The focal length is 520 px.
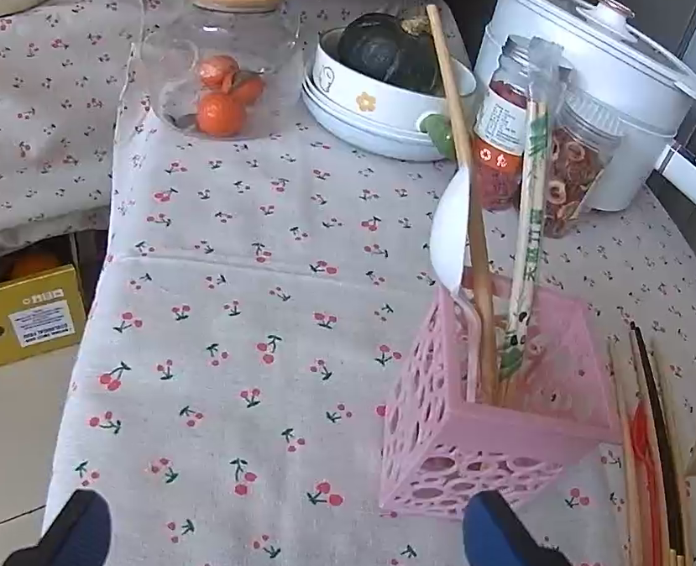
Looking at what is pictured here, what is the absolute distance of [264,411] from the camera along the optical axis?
25.6 centimetres

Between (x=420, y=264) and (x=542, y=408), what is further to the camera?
(x=420, y=264)

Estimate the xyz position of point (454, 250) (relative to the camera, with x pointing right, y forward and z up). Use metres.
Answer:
(0.037, 0.179, 0.012)

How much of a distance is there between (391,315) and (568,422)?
16.3cm

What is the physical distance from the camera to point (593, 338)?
0.677ft

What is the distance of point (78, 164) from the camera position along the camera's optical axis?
1.686 feet

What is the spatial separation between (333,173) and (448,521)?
281 mm

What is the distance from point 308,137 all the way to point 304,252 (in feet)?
0.496

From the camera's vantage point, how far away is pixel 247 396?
0.259 metres

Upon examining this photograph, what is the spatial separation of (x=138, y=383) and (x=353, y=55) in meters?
0.324

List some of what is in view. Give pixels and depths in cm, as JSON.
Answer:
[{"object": "utensil basket", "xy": [493, 413], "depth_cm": 16.7}, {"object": "pot", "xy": [610, 77], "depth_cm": 37.4}, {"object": "table", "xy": [241, 354], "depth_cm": 27.4}]

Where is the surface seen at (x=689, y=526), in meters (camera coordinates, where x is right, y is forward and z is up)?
(0.233, 0.258, -0.146)

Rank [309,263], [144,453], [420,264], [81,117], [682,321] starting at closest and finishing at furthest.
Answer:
[144,453] → [309,263] → [420,264] → [682,321] → [81,117]

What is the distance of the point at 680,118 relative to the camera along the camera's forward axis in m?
0.403

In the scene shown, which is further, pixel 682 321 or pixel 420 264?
pixel 682 321

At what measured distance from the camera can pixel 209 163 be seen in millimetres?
389

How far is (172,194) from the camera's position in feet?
1.159

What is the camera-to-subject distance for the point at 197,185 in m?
0.368
